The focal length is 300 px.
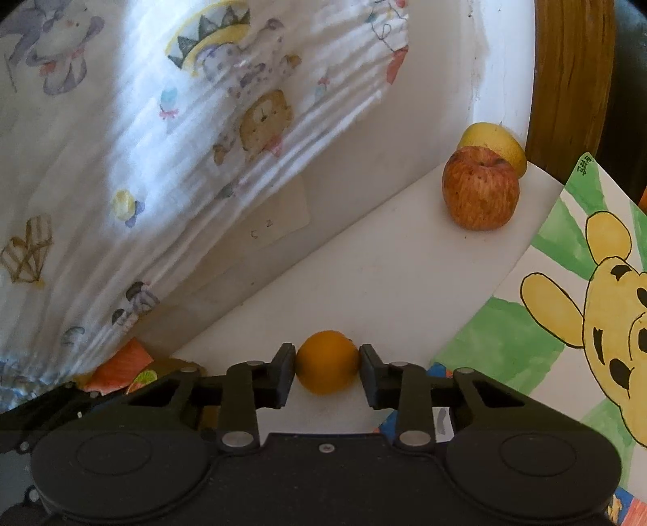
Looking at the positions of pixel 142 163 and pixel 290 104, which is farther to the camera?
pixel 290 104

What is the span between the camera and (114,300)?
12.5 cm

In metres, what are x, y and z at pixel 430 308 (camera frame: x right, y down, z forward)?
(0.065, 0.018, 0.182)

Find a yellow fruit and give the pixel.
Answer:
(491,142)

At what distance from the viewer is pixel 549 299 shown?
16.6cm

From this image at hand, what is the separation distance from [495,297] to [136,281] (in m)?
0.210

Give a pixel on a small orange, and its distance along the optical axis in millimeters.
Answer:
[327,362], 128 millimeters

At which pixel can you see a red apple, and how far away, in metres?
[478,188], 0.183 metres

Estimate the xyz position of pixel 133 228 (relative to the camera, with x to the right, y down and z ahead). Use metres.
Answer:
(-0.086, -0.023, 0.113)

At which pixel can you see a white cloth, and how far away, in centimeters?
(162, 162), 10.3 centimeters

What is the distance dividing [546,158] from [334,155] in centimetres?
21.6

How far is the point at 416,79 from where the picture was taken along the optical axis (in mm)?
191

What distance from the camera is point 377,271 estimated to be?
0.206 metres

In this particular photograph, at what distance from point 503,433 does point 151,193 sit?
0.473ft

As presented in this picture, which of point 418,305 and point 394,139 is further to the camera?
point 394,139

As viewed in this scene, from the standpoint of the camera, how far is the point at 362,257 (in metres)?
0.215

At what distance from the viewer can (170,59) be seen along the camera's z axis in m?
0.078

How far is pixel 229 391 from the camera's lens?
75mm

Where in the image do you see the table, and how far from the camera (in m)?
(364,283), 0.202 m

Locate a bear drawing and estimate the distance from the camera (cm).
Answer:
[586,304], 15.5 cm

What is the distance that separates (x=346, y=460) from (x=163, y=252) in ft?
0.397

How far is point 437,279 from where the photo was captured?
194 mm

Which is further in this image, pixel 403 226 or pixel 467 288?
pixel 403 226
